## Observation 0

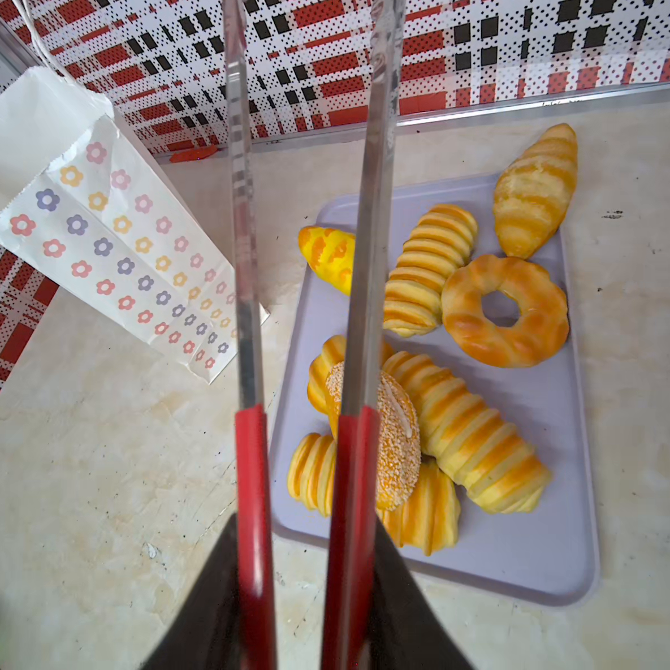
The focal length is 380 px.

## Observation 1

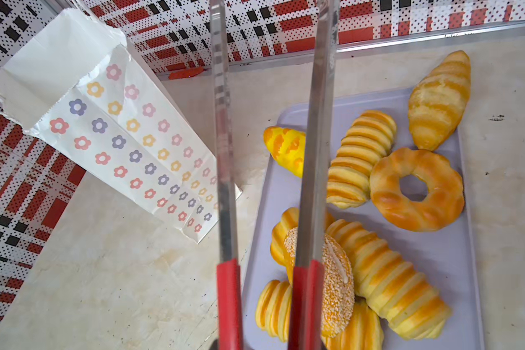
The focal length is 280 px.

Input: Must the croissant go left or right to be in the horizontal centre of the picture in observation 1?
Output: left
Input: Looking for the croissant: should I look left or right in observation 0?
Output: right
